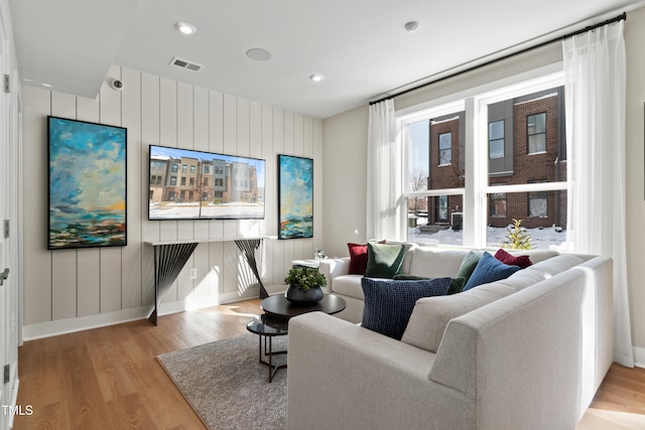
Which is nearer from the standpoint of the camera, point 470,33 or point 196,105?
point 470,33

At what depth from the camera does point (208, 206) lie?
13.5 feet

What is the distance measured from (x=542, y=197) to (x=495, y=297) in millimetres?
2369

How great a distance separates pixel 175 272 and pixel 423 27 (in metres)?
3.41

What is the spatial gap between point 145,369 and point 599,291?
3103 mm

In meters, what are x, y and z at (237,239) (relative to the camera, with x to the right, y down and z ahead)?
(-1.05, 0.30, 4.14)

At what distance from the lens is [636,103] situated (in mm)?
2580

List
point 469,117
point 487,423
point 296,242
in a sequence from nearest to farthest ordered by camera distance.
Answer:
point 487,423
point 469,117
point 296,242

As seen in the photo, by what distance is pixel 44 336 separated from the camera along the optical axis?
310 centimetres

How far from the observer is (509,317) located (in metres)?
1.08

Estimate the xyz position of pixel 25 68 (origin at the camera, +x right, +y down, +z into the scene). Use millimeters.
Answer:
(-2362, -1163, 2676)

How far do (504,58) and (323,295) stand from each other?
113 inches

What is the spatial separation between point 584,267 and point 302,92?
11.2 ft

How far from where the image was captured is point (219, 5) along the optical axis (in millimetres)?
2484

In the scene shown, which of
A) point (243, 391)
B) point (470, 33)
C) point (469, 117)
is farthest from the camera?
point (469, 117)

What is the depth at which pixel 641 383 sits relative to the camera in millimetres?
2301

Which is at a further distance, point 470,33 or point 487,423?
point 470,33

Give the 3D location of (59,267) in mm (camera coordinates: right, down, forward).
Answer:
(-2504, 500, 3207)

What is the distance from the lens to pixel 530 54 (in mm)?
3141

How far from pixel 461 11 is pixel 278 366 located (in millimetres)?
3005

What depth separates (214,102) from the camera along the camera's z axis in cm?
419

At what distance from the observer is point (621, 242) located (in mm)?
2580
